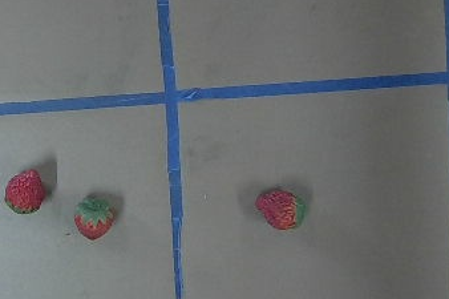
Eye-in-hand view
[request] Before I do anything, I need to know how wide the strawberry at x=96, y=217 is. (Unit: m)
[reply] 0.030
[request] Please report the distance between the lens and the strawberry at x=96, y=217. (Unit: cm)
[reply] 48.9
